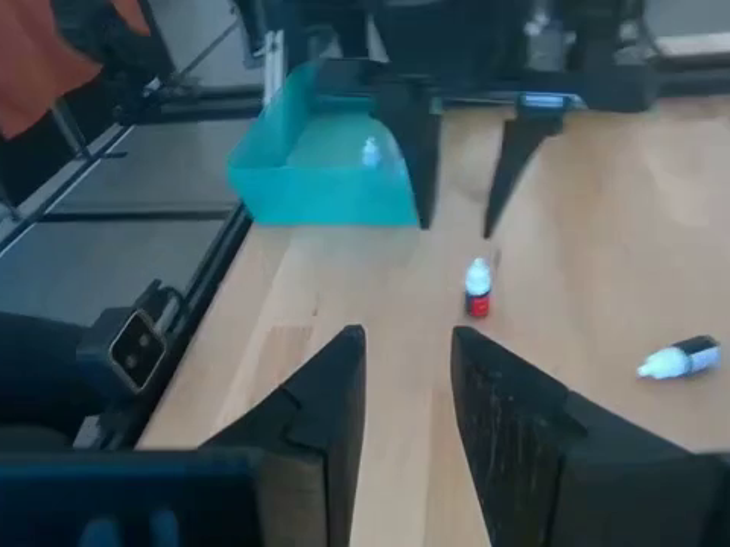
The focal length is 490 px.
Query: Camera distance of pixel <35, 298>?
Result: Around 174 cm
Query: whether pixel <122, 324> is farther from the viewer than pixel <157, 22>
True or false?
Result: False
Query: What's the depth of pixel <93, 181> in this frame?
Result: Around 238 cm
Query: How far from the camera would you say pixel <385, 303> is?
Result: Around 38 cm
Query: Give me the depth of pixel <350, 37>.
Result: Around 58 cm
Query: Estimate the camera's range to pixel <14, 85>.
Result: Around 212 cm
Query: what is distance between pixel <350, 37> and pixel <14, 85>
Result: Around 222 cm
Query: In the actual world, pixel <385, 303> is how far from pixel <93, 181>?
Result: Around 245 cm
